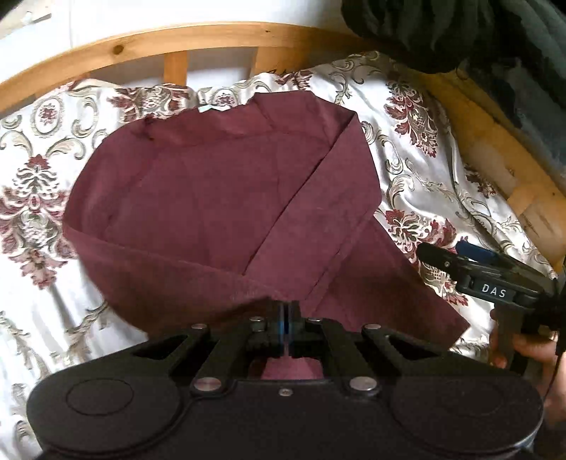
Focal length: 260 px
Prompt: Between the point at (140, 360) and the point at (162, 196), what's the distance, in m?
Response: It comes to 0.285 metres.

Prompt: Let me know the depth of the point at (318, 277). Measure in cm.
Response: Somewhere near 31.4 centimetres.

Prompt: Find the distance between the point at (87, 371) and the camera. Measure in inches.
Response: That's 2.1 inches.

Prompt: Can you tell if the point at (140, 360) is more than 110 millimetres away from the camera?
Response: No

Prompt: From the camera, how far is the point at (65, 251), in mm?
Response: About 245 millimetres from the camera.

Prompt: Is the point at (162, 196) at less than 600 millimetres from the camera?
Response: Yes

